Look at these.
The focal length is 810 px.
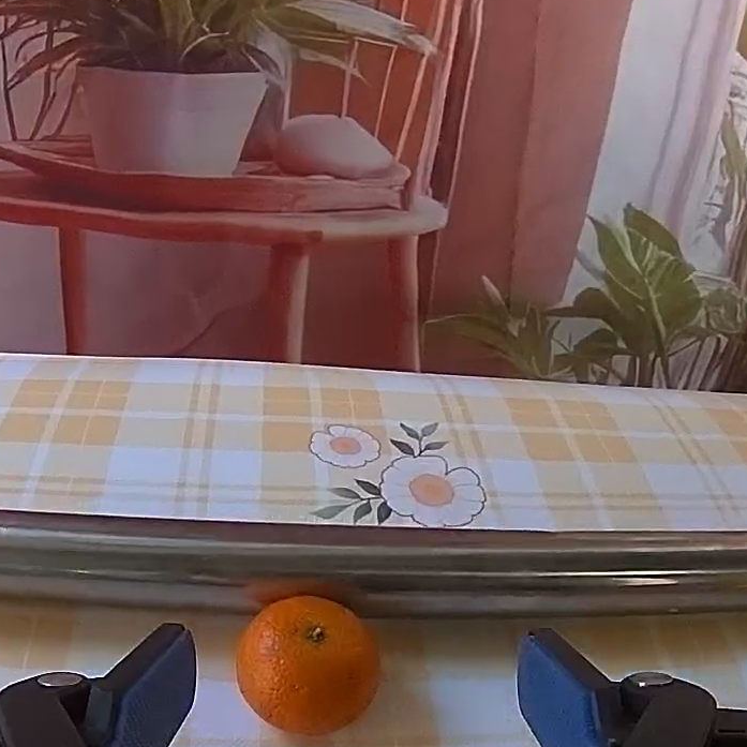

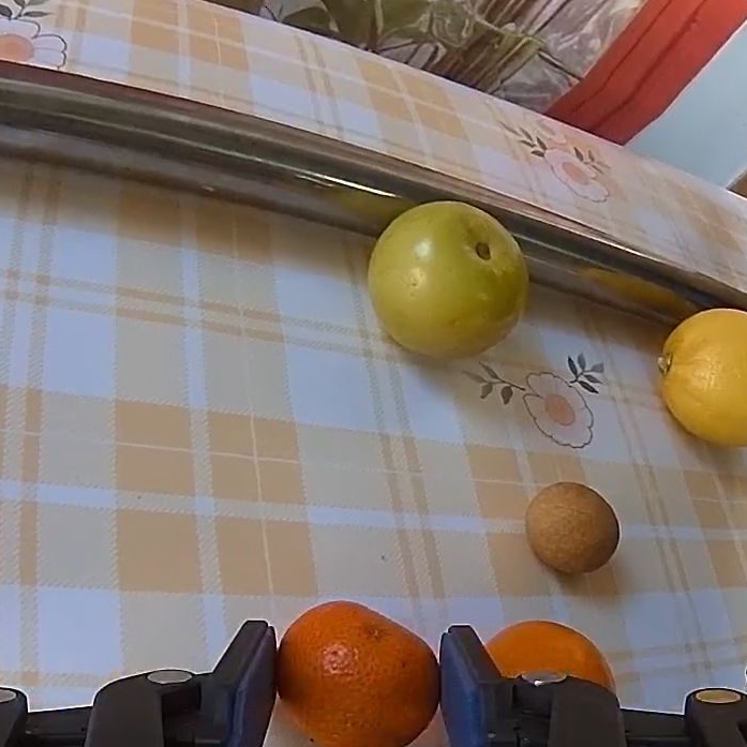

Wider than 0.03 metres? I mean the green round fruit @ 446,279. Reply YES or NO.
YES.
